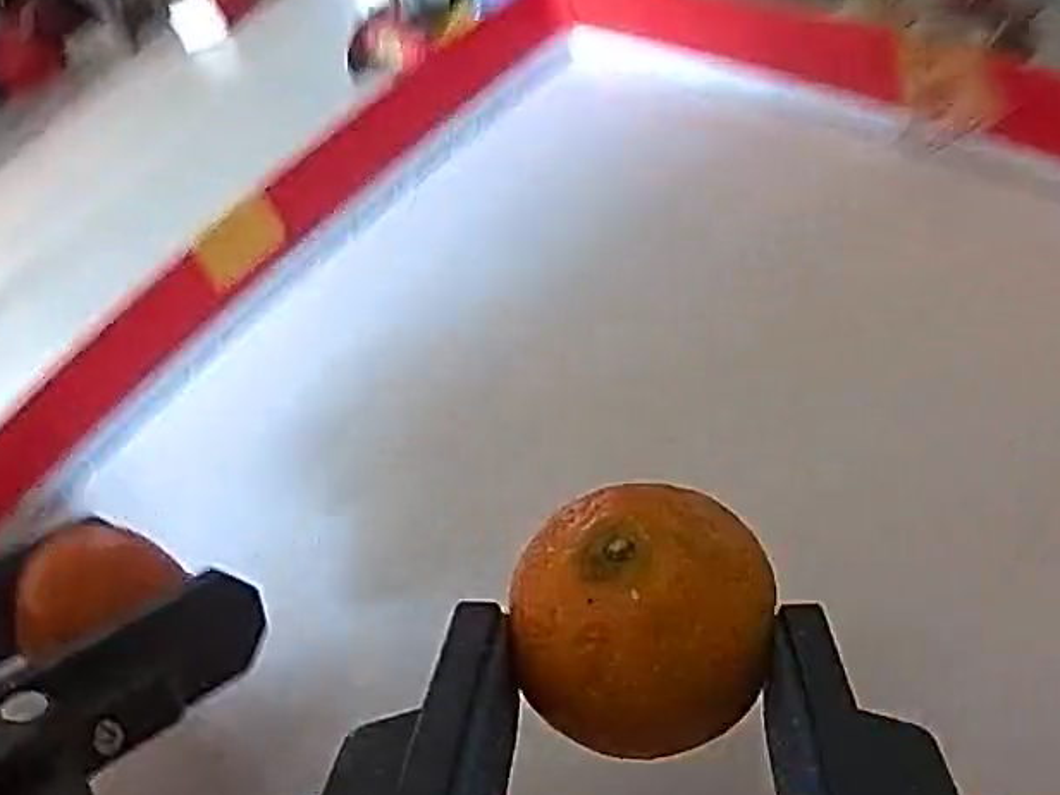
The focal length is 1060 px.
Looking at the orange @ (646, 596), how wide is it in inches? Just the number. 1.1
